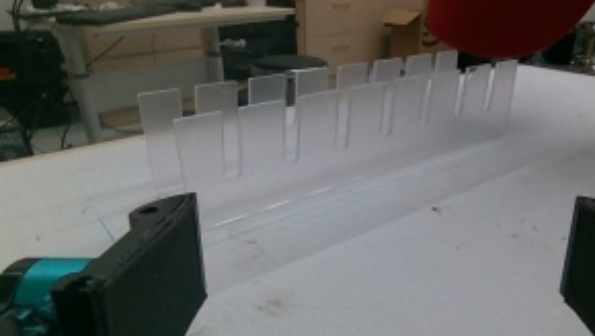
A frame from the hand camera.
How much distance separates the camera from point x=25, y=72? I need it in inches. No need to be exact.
Approximately 92 inches.

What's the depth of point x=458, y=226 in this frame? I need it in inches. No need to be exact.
Approximately 10 inches.

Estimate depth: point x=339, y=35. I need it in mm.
Approximately 3072 millimeters.

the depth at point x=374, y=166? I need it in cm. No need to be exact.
Approximately 32 centimeters.

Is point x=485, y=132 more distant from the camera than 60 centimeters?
No.

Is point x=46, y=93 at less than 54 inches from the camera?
No.

